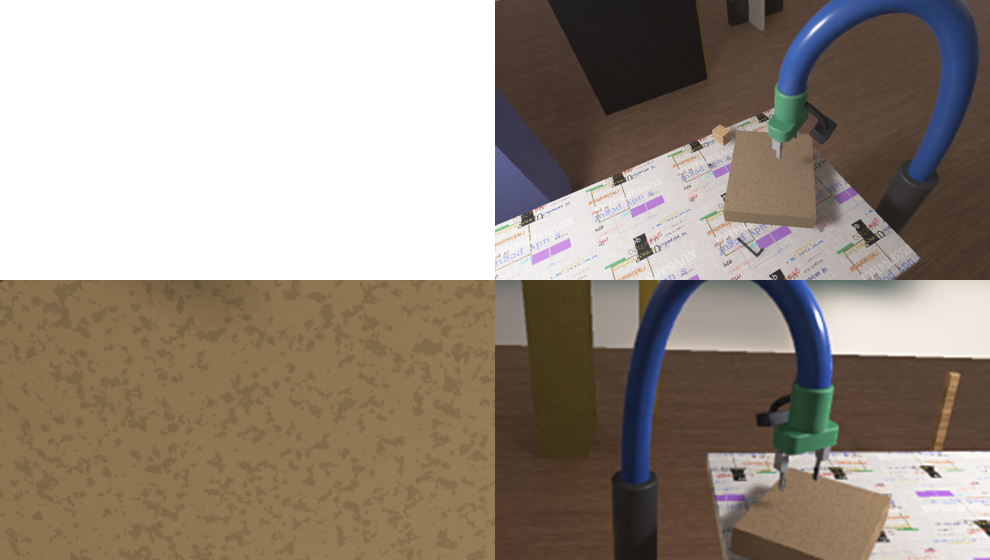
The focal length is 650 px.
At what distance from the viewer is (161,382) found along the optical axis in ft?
0.471

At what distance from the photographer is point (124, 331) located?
0.140 meters

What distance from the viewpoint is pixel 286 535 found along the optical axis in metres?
0.157

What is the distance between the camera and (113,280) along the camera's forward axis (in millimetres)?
135

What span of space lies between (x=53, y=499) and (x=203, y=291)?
63 millimetres

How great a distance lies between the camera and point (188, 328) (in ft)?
0.454

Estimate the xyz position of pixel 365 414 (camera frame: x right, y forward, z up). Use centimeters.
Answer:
(2.6, 14.3, 0.1)

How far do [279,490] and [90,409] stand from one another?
47 millimetres

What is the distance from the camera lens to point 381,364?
0.139m

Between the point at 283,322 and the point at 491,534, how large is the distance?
0.234 ft

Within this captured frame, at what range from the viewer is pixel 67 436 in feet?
0.494

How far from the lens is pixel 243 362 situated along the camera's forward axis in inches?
5.53

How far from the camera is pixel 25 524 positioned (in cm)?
16.1

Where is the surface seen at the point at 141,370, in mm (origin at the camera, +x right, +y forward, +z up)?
(-23, 143, 11)

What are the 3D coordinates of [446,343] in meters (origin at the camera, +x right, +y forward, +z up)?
(0.042, 0.136, 0.016)
